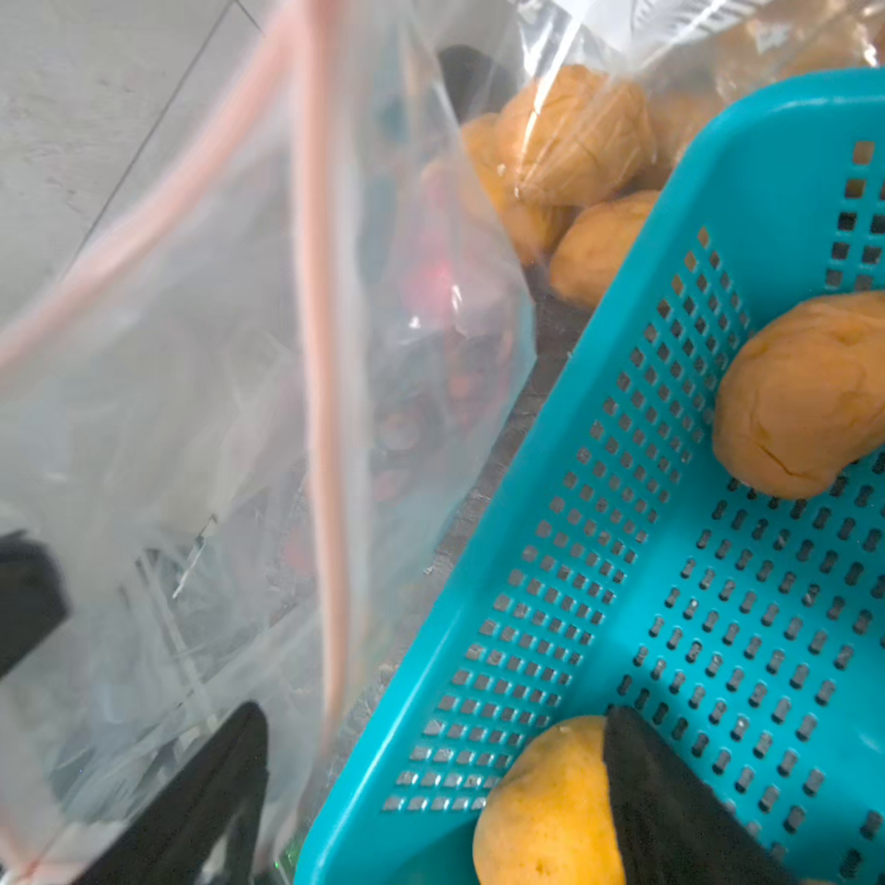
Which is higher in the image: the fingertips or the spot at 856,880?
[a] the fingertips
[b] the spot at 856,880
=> [a] the fingertips
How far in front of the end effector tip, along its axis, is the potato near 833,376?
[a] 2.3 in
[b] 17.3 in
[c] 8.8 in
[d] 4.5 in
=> [d] 4.5 in
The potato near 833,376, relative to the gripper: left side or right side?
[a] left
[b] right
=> [b] right
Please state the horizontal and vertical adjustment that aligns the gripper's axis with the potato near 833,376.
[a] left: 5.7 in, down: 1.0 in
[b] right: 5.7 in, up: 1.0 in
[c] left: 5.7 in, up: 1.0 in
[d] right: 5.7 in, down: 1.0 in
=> [b] right: 5.7 in, up: 1.0 in
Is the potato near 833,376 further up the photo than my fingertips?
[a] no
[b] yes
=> [b] yes
